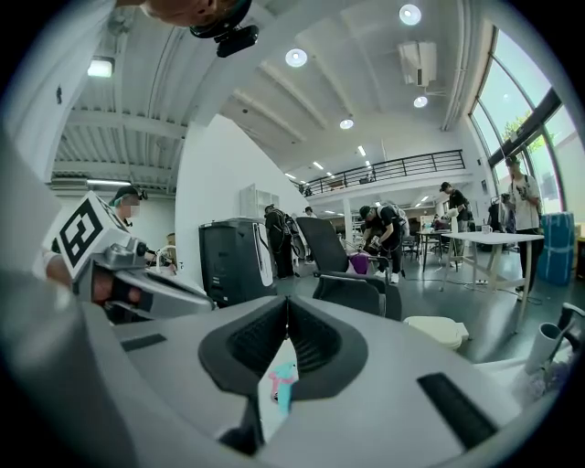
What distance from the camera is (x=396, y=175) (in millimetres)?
4229

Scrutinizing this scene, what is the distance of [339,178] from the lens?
226.55 inches

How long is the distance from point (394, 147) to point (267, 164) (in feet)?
16.33

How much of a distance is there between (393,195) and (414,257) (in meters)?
2.62

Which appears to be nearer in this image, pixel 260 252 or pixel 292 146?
pixel 260 252

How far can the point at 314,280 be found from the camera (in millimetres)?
2410

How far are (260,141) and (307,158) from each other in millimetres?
2282

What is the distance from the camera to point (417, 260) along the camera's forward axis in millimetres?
2646

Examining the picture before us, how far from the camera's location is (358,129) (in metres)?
4.51

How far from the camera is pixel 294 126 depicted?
16.732 feet

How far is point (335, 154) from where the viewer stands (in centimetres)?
541.7

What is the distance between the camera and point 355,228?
518.3 centimetres

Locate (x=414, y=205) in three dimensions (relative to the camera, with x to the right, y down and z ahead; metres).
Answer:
(5.191, -1.070, 4.663)

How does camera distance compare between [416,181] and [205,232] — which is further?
[416,181]

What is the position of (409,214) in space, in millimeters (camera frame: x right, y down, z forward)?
(5026, -687, 4806)

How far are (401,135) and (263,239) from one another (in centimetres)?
640.3

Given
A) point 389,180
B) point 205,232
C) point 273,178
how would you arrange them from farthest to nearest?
1. point 389,180
2. point 273,178
3. point 205,232

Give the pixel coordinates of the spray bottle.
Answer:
(284,379)
